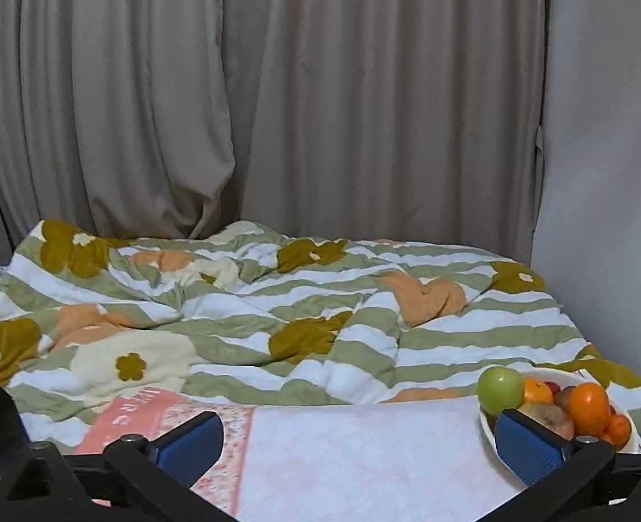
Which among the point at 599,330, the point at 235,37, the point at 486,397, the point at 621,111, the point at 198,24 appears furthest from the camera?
the point at 235,37

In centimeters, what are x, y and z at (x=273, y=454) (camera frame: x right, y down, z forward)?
(-5.3, 20.1, 41.3)

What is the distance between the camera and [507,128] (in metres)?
1.403

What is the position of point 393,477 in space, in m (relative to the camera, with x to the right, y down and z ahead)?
(0.071, 0.216, 0.382)

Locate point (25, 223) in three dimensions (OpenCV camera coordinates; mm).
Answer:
(-1197, -196, 1416)

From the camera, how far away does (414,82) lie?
4.491 ft

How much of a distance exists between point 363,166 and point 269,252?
478mm

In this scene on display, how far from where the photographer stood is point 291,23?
4.177 ft

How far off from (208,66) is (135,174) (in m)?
0.437

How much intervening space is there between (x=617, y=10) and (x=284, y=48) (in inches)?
41.10

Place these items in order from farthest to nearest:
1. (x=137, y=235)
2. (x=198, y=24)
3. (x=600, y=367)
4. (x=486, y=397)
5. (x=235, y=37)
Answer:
(x=137, y=235) > (x=235, y=37) > (x=198, y=24) > (x=600, y=367) > (x=486, y=397)

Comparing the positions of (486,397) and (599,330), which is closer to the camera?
(486,397)

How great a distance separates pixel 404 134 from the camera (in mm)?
1449

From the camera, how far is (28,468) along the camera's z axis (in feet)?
0.243

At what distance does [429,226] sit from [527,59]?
2.449 feet

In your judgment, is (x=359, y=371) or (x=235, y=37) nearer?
(x=359, y=371)

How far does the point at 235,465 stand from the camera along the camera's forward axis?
1.302 ft

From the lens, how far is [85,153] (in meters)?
1.319

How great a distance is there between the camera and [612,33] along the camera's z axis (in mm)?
869

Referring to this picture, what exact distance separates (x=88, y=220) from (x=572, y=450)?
5.500ft

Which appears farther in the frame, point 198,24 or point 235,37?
point 235,37

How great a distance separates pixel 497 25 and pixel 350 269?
39.67 inches

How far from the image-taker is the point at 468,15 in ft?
4.130
